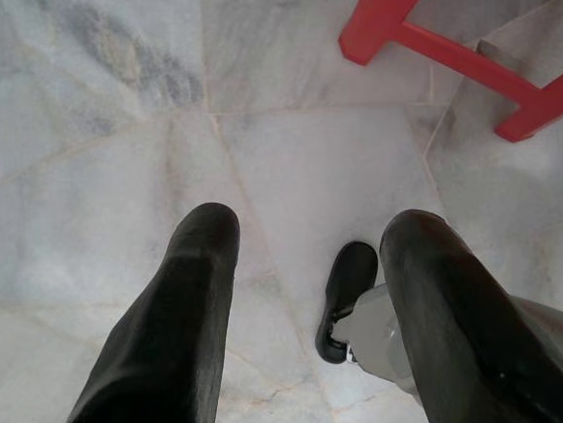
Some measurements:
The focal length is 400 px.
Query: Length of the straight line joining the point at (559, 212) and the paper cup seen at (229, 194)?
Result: I can't find the paper cup in this picture.
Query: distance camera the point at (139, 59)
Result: 652 mm
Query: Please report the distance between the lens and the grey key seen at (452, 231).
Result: There isn't a grey key in this view.
